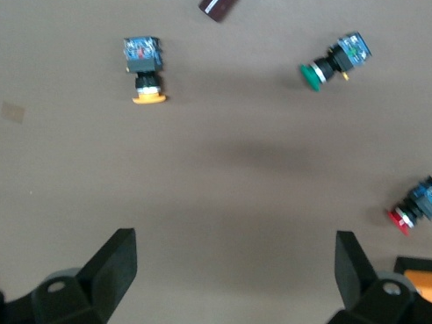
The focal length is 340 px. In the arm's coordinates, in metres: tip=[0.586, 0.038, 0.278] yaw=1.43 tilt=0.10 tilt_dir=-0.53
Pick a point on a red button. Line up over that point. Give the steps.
Red button: at (420, 204)
Going straight down, the gripper lands at: (258, 116)
Gap right in the picture ≈ 0.207 m
Gap up in the picture ≈ -0.112 m
Picture right, in the arm's axes = (cos(yaw), sin(yaw)) = (cos(1.43), sin(1.43)) = (0.140, 0.990)
Picture up, in the arm's axes = (-sin(yaw), cos(yaw)) = (-0.990, 0.140)
Move = gap right · picture right + gap up · picture up = 0.207 · (0.140, 0.990) + (-0.112) · (-0.990, 0.140) = (0.140, 0.189) m
Goal = tip + move = (0.586, 0.038) + (0.140, 0.189) = (0.726, 0.227) m
Length of the move = √(0.140² + 0.189²) = 0.235 m
Lined up to begin with (within 0.02 m)? 0.235 ≥ 0.02, so no
